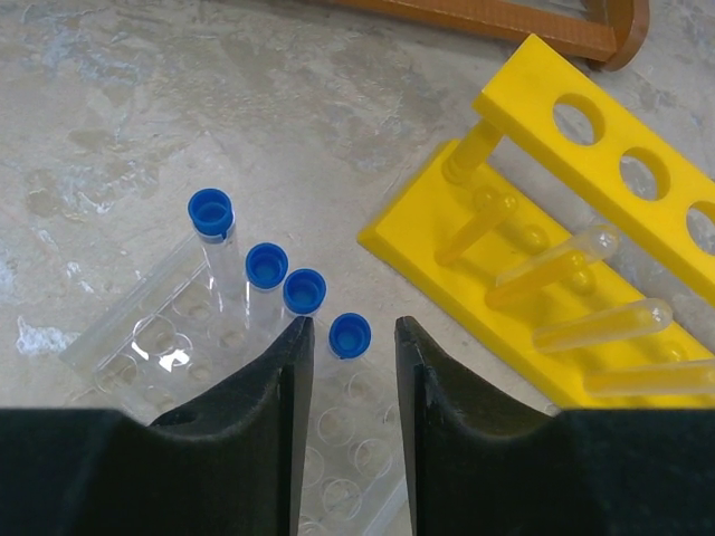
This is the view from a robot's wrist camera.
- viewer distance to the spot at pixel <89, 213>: 22.2 cm.
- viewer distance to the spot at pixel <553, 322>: 23.8 cm.
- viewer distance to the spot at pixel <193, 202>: 14.5 cm.
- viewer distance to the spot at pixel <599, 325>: 19.1 cm.
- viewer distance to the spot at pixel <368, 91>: 27.0 cm.
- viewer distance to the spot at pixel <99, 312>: 21.1 cm.
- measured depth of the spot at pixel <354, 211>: 24.9 cm.
